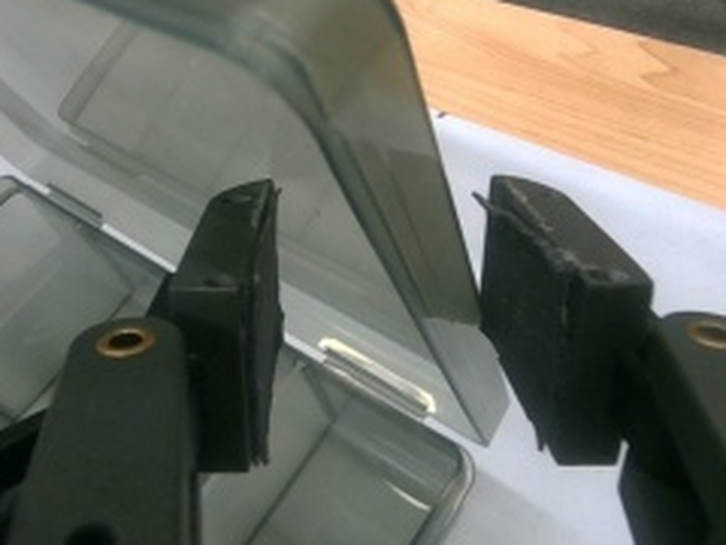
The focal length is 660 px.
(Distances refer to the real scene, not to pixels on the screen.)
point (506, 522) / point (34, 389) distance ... 16.1 cm.
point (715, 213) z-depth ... 22.7 cm.
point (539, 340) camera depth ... 8.8 cm.
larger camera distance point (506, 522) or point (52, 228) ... Point (52, 228).
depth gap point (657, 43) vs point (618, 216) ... 7.4 cm.
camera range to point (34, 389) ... 22.4 cm.
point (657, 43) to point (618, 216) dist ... 12.3 cm.
